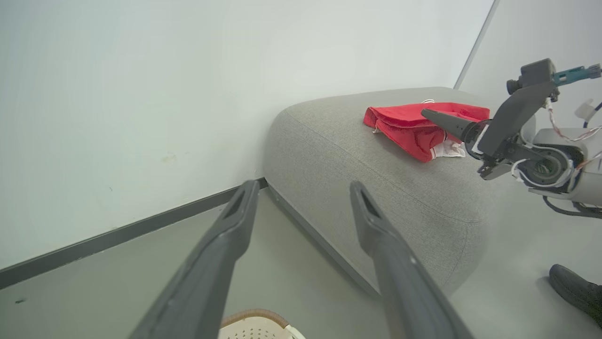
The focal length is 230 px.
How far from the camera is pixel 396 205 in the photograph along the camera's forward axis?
42.5 centimetres

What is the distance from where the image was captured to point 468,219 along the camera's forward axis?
1.269 ft

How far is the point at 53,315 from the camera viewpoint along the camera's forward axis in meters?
0.435

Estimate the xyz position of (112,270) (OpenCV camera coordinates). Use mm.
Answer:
(-459, 220, 533)

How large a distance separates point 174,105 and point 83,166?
8.85 inches

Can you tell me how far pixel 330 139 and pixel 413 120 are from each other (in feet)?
0.567

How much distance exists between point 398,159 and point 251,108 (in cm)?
41.4

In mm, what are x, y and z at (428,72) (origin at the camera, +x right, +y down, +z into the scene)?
(659, -557, 1163)

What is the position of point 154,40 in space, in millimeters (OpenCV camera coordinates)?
(-280, -266, 420)

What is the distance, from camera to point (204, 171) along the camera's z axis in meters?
0.664

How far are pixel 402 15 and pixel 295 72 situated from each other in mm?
489

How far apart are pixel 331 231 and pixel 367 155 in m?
0.200

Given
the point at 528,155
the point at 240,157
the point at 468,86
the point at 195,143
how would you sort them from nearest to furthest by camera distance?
the point at 528,155 → the point at 195,143 → the point at 240,157 → the point at 468,86

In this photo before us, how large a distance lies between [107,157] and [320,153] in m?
0.466

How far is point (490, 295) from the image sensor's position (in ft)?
2.117

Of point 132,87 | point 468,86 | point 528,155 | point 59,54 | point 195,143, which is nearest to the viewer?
point 528,155

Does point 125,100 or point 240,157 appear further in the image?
point 240,157

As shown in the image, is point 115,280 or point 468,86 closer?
point 115,280

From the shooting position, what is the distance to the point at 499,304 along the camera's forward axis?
0.623m

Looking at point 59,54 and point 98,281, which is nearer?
point 59,54

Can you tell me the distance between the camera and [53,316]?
43.4cm

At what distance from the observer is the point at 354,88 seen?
0.875 meters

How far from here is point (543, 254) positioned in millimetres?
806
